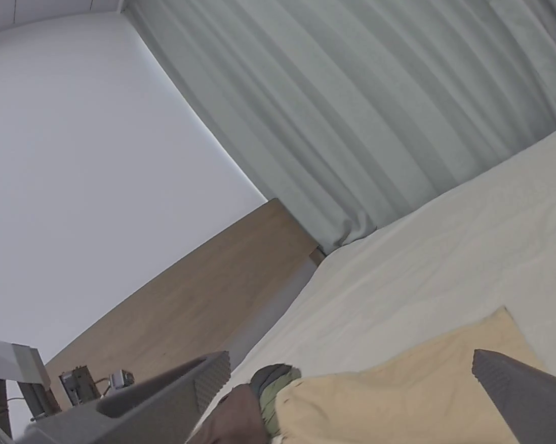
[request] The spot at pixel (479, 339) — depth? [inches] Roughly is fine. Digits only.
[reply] 11
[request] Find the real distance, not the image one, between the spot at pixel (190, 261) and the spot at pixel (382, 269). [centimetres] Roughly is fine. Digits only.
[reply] 83
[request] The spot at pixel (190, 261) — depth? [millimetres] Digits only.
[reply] 1192
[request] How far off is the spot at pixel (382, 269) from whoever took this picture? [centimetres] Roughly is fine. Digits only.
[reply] 79
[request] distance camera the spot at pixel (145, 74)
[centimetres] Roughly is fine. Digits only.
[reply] 161
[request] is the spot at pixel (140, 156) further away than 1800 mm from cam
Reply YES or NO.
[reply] NO
